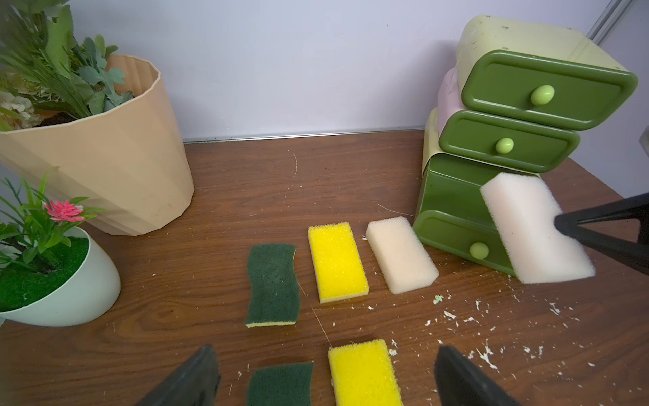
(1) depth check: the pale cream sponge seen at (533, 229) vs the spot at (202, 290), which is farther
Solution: The spot at (202, 290).
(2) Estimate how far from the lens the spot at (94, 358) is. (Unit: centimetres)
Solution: Around 26.3 centimetres.
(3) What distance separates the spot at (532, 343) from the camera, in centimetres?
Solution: Around 30.5 centimetres.
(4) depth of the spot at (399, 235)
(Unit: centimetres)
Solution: Around 36.8 centimetres.
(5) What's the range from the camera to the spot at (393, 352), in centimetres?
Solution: Around 28.7 centimetres.
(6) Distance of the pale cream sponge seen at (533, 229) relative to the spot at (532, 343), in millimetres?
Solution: Around 173 millimetres.
